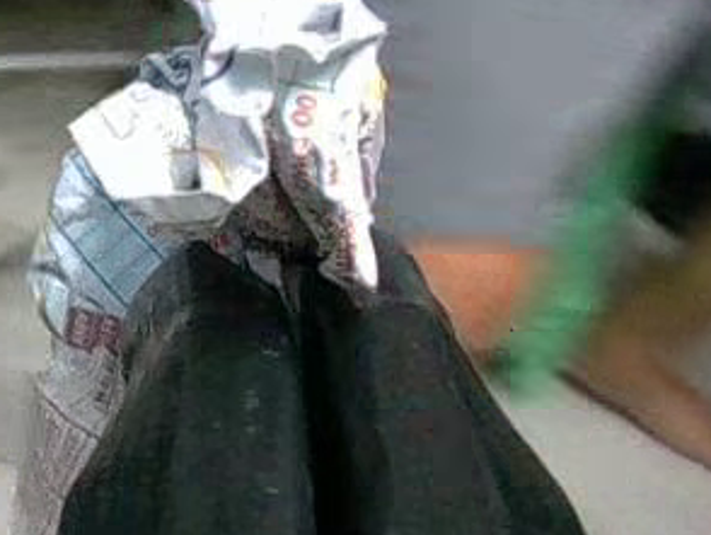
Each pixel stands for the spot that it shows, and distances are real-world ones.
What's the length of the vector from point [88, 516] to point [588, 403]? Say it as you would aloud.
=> one thousand fifty millimetres
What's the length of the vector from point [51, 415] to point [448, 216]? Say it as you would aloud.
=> three hundred ninety-two millimetres
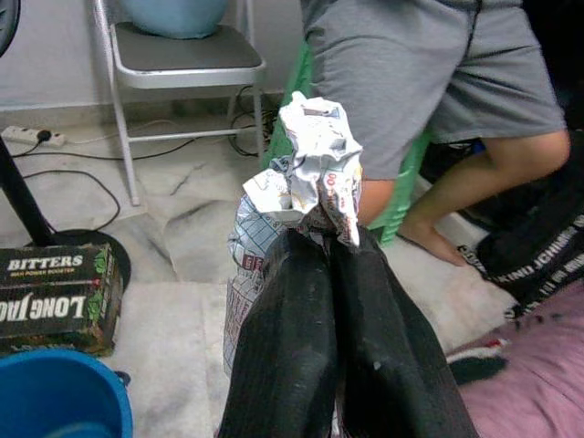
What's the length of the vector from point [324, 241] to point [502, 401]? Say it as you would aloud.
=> five hundred fourteen millimetres
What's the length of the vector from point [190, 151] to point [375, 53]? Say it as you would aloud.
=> eight hundred eighteen millimetres
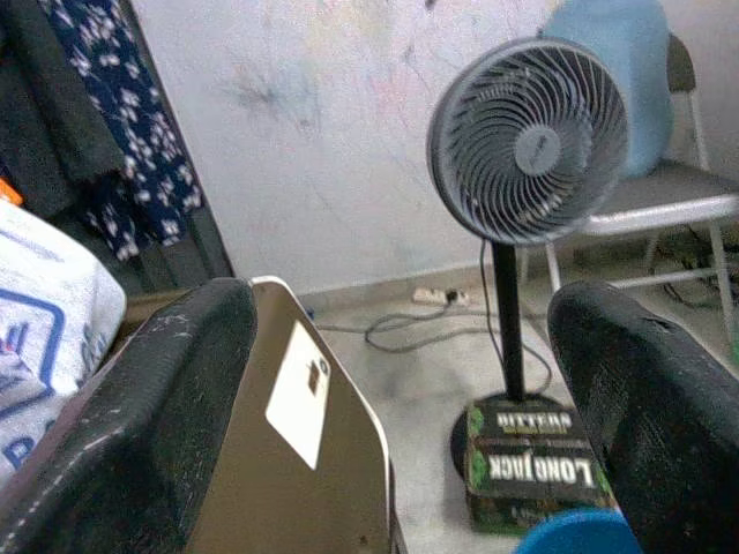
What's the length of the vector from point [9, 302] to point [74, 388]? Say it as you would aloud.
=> fifty-six millimetres
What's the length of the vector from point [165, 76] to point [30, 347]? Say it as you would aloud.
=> one thousand one hundred fifty-seven millimetres
